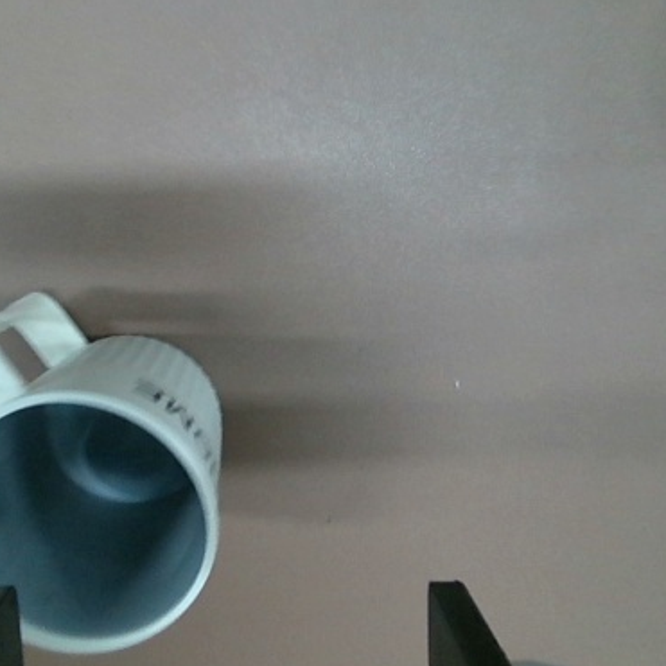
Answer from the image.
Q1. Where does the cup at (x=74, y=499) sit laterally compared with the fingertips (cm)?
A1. 6.8 centimeters to the left

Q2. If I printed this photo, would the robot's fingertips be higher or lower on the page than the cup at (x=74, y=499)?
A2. lower

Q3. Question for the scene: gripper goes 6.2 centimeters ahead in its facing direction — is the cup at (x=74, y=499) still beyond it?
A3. yes

